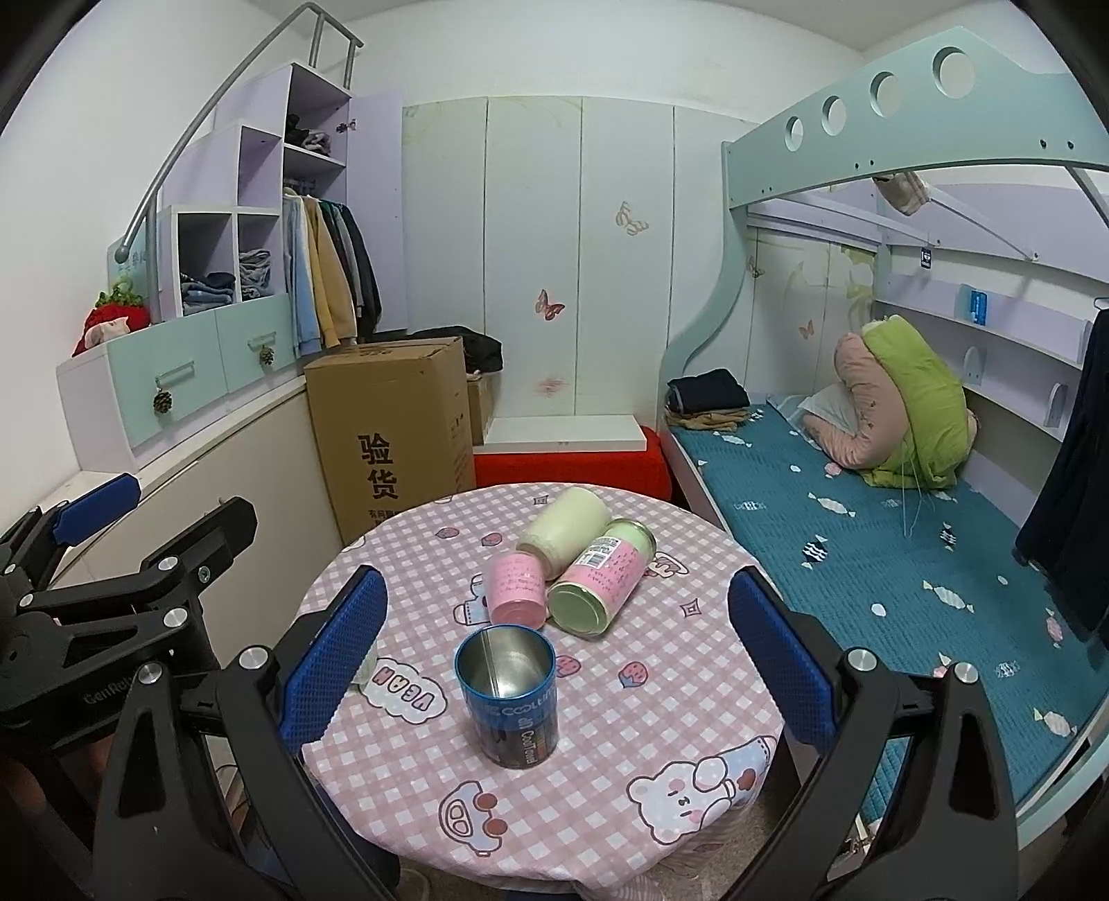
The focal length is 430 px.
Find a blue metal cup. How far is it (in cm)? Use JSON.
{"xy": [509, 687], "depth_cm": 25.1}
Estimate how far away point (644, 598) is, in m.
0.449
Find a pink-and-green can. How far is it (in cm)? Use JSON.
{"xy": [604, 579], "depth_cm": 39.3}
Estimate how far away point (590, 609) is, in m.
0.379
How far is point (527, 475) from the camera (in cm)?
161.2
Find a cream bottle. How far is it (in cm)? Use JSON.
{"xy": [566, 531], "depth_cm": 47.1}
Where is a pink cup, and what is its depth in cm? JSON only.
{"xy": [516, 597], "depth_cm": 38.6}
